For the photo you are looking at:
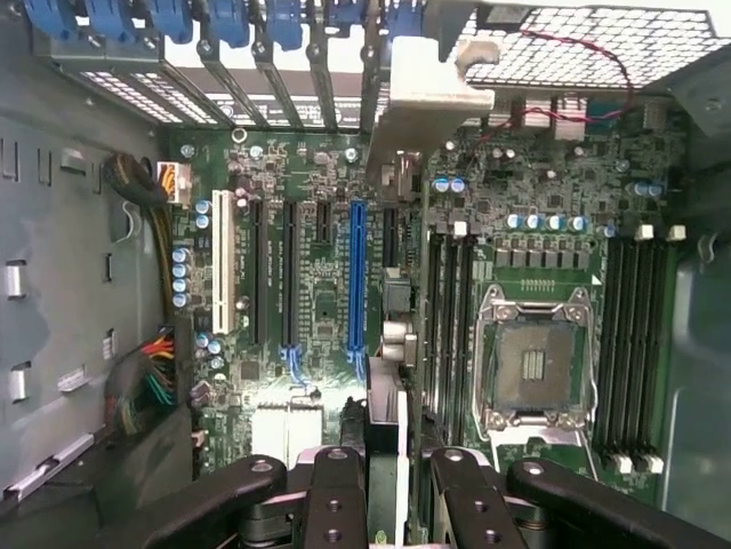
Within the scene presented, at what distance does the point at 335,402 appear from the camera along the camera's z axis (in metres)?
0.290

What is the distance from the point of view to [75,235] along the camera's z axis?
0.197 m

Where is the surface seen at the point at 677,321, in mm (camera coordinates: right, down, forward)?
(203, 27, 288)

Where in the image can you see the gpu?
[426,114]

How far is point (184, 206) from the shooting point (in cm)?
27.4

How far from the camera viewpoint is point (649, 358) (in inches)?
11.34

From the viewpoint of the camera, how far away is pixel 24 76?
0.164 metres

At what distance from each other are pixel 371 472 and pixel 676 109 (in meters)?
0.273

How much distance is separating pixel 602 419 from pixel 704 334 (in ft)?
0.261

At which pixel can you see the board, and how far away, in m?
(537, 229), 0.282 m

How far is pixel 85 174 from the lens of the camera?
20.1 cm

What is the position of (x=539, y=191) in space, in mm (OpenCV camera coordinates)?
(110, -55, 281)

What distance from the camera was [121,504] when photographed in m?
0.191

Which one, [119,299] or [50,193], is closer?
[50,193]

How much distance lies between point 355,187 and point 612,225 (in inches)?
6.49

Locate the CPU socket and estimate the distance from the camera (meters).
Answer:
(530,365), 0.291 meters

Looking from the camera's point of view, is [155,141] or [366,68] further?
[155,141]

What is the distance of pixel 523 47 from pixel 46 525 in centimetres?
26.5

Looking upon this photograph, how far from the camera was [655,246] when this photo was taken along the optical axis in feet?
0.911

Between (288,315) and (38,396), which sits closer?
(38,396)
